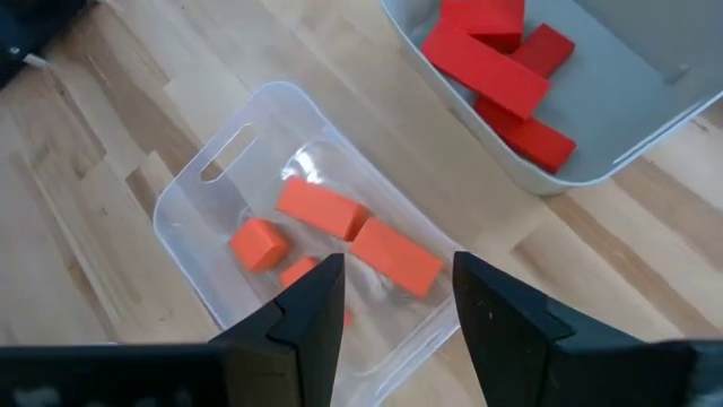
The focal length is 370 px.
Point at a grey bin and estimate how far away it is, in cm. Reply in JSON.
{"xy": [638, 79], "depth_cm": 26.8}
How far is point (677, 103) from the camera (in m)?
0.25
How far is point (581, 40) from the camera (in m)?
0.28
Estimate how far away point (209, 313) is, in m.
0.32
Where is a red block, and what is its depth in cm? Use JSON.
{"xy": [486, 71], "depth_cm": 25.6}
